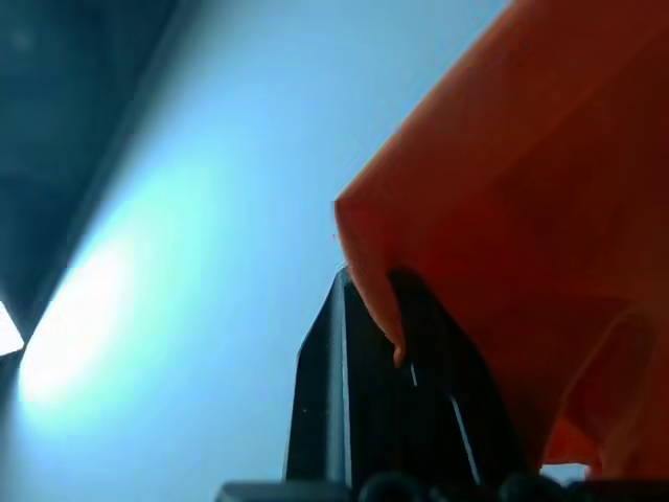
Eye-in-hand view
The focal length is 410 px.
1. how far is point 541,448 from point 442,321 in real life
[1] 1.5 cm
[2] 2.7 cm
[2] 2.7 cm
2. Please tell me the depth of point 541,448 as seen from the camera.
[1] 11.3 cm
[2] 6.8 cm
[2] 6.8 cm
3. Estimate depth: point 540,410.
[1] 2.9 cm
[2] 7.3 cm
[3] 11.4 cm
[4] 4.6 cm
[2] 7.3 cm
4. Estimate how far from the lens point 373,328 is.
[1] 6.8 cm
[2] 3.5 cm
[3] 1.8 cm
[4] 13.3 cm
[1] 6.8 cm
5. depth of point 389,202
[1] 7.6 cm
[2] 3.9 cm
[3] 2.0 cm
[1] 7.6 cm
